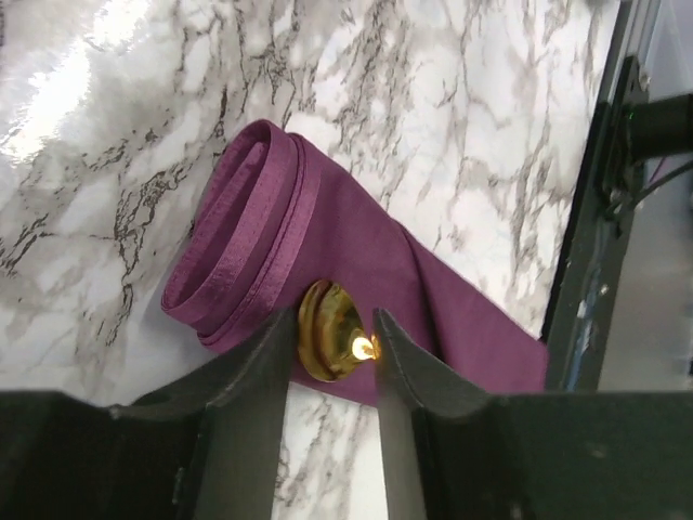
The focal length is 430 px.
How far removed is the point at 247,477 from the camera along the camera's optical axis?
8.6cm

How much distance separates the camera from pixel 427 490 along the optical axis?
60 mm

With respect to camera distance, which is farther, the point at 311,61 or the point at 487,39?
the point at 487,39

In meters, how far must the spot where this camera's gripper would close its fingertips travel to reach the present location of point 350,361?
0.02

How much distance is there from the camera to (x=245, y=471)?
8.4cm

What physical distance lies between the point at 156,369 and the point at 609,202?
1.499 feet

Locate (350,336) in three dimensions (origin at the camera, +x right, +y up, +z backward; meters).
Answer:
(0.000, -0.027, -0.162)

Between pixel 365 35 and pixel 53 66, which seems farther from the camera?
pixel 365 35

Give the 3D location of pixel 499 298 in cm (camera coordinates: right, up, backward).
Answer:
(10.9, -2.4, -30.7)

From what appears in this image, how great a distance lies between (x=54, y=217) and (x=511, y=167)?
0.950ft

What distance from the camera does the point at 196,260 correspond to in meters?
0.14

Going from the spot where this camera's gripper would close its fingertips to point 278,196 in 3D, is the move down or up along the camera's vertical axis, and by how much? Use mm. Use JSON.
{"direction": "up", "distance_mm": 42}

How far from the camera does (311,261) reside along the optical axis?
15.8cm

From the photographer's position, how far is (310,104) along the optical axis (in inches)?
7.63

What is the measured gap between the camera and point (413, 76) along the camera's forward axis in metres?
0.24

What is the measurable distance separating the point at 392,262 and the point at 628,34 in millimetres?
499

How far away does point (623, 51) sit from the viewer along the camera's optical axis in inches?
18.85

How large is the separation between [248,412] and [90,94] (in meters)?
0.12

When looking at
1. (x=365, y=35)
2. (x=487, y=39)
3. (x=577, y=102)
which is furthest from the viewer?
(x=577, y=102)

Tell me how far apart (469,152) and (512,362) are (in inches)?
5.56

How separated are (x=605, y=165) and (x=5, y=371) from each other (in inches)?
19.44

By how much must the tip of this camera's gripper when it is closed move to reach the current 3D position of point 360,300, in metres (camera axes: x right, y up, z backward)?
(0.011, 0.003, -0.042)

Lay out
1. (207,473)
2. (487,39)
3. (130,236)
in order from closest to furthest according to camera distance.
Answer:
(207,473), (130,236), (487,39)

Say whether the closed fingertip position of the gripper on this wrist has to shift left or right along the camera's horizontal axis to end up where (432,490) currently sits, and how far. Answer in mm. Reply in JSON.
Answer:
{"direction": "right", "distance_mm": 18}

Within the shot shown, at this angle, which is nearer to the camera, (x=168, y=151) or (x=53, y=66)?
(x=53, y=66)

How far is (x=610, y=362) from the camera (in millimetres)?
457

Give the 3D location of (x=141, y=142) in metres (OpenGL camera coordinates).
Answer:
(-0.072, 0.043, -0.146)
